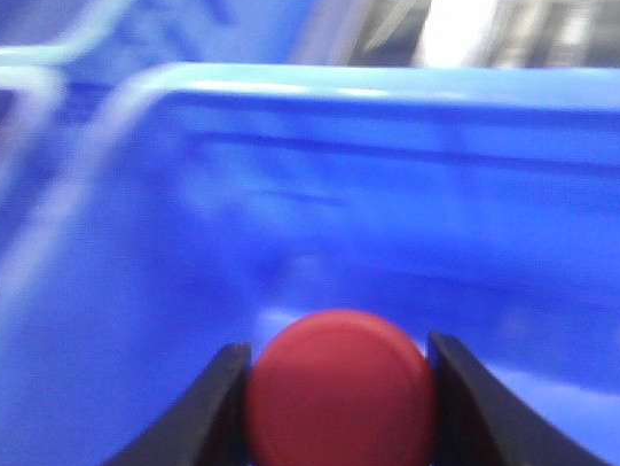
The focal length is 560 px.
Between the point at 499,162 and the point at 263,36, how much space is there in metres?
0.255

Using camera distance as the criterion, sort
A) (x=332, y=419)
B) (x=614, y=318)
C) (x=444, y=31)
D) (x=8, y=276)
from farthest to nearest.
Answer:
1. (x=444, y=31)
2. (x=614, y=318)
3. (x=8, y=276)
4. (x=332, y=419)

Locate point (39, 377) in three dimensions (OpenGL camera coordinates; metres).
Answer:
(-0.097, -0.052, -0.210)

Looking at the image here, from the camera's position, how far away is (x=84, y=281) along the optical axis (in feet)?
0.725

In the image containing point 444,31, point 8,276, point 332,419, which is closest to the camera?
point 332,419

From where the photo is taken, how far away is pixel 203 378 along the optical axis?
9.8 cm

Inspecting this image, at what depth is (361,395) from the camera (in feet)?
0.323

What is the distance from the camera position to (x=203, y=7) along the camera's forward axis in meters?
0.337

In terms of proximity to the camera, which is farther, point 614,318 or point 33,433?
point 614,318

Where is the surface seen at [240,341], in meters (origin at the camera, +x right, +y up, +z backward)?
(-0.039, -0.061, -0.319)

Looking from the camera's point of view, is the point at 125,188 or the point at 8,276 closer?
the point at 8,276

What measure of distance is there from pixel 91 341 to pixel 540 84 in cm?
18.7

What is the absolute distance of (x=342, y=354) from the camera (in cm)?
10.2

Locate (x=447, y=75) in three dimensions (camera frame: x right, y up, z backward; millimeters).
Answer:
(43, 49, -172)

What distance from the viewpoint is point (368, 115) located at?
0.184m

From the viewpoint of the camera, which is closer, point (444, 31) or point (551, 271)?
point (551, 271)

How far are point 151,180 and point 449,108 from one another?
0.436 feet

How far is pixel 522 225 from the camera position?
8.45 inches

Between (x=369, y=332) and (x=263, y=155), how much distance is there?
146 millimetres

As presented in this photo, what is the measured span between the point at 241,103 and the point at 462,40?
24.5 centimetres

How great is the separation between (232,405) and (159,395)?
18.6 cm

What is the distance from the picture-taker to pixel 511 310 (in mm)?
277

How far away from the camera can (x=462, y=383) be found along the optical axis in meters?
0.091
